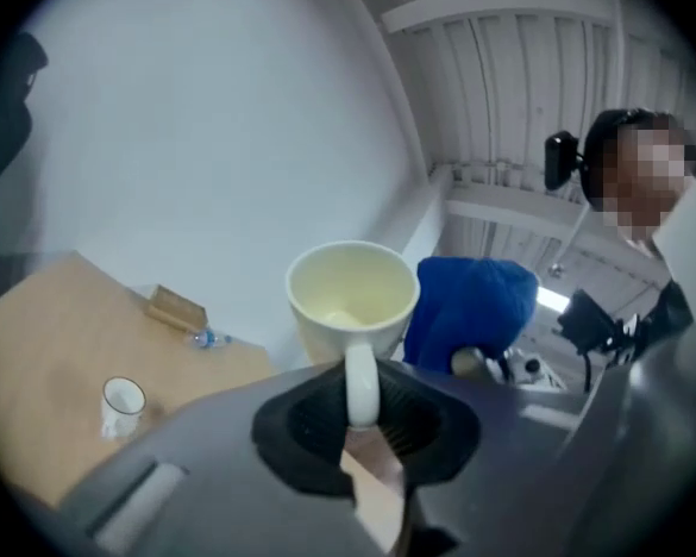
Prompt: Find the distance between point (466, 193) and the camera. (in millimetres)
Response: 1546 millimetres.

Prompt: What's the depth to point (426, 213) in millimetres?
Response: It's roughly 1341 millimetres from the lens.

Prompt: the depth at point (380, 213) in millimetres?
Response: About 1289 millimetres.

Prompt: What distance is point (288, 233) from the camera at in millimetres?
Response: Depth: 846 millimetres.

Prompt: how far between point (375, 370) and point (466, 193)
(in millimetres)
Response: That's roughly 2110 millimetres.

Prompt: From where the camera is, is point (217, 318) the more distant one compared to point (375, 370)? Reply YES or NO.
Response: YES.

Prompt: depth from camera for point (397, 135)
(in millimetres)
Response: Roughly 1145 millimetres.

